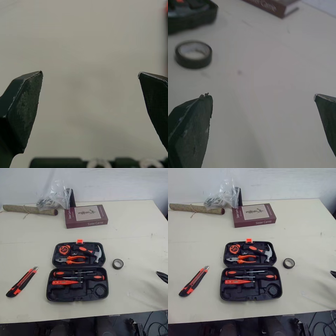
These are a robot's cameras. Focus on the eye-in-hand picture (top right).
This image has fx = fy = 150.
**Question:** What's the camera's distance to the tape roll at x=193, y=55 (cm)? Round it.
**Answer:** I'd say 23 cm.

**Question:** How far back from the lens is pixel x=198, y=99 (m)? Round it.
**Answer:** Depth: 0.08 m.

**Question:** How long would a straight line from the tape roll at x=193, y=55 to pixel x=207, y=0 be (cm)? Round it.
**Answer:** Around 17 cm.

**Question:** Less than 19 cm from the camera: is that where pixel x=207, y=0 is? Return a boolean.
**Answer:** false

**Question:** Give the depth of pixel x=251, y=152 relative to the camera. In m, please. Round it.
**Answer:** The camera is 0.15 m from pixel x=251, y=152.

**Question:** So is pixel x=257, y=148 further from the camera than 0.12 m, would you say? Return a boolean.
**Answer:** true

